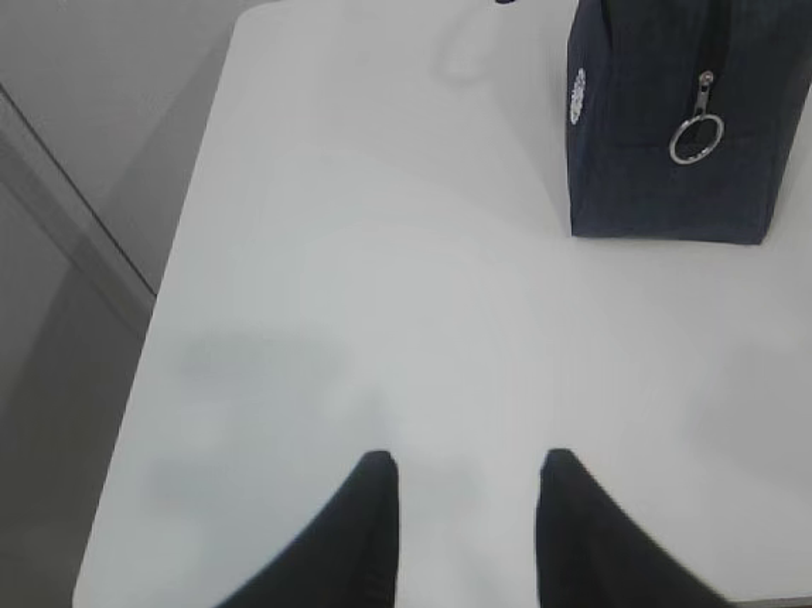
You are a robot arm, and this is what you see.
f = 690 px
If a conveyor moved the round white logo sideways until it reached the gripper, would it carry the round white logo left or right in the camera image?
Left.
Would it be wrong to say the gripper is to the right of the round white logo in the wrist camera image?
Yes.
